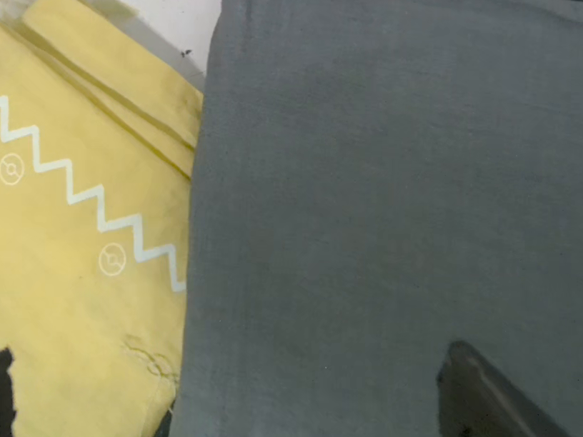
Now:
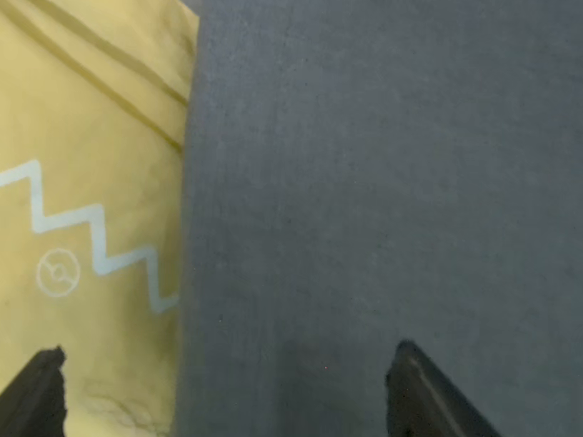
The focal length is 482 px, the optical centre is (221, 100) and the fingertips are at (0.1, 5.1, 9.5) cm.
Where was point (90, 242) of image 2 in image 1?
[132, 239]
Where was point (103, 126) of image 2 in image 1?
[142, 164]
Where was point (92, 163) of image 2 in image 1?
[135, 187]
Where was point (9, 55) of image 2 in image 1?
[89, 121]
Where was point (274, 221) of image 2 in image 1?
[245, 220]
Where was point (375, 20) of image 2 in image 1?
[319, 94]
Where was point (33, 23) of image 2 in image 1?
[103, 103]
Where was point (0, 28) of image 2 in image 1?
[84, 105]
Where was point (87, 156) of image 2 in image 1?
[132, 182]
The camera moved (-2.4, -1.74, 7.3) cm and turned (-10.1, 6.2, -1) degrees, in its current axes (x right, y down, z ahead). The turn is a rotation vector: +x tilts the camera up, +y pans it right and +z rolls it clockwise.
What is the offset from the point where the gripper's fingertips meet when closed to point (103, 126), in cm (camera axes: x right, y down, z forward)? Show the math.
Same point in image 1: (142, 164)
Lens distortion: small, but non-square pixels can throw off triangulation
Depth ≈ 12.0 cm
Right of the camera = (x - centre x) · depth / focal length = (103 - 221) · 12.0 / 482 = -2.9 cm
Down from the camera = (y - centre y) · depth / focal length = (126 - 100) · 12.0 / 482 = 0.6 cm
From the fingertips = (right, down, depth) - fingertips = (-2.9, 0.6, 12.0) - (0.1, 5.1, 9.5) = (-3.0, -4.5, 2.5) cm
Is that point where the fingertips would close? no
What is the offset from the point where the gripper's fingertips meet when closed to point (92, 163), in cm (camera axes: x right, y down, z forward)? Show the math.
Same point in image 1: (135, 187)
Lens distortion: small, but non-square pixels can throw off triangulation
Depth ≈ 12.0 cm
Right of the camera = (x - centre x) · depth / focal length = (92 - 221) · 12.0 / 482 = -3.2 cm
Down from the camera = (y - centre y) · depth / focal length = (163 - 100) · 12.0 / 482 = 1.6 cm
From the fingertips = (right, down, depth) - fingertips = (-3.2, 1.6, 12.0) - (0.1, 5.1, 9.5) = (-3.3, -3.5, 2.5) cm
Is that point where the fingertips would close? no
